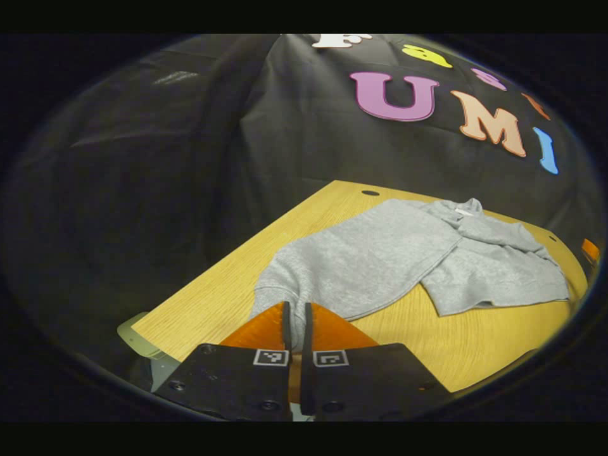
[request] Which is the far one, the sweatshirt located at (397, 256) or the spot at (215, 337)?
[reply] The sweatshirt located at (397, 256).
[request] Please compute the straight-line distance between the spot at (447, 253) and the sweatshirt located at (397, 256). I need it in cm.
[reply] 8.9 centimetres.
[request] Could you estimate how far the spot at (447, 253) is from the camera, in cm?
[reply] 24.8 centimetres.
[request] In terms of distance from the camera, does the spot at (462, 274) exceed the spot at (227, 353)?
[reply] Yep.
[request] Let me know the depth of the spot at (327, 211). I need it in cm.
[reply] 44.3 centimetres.
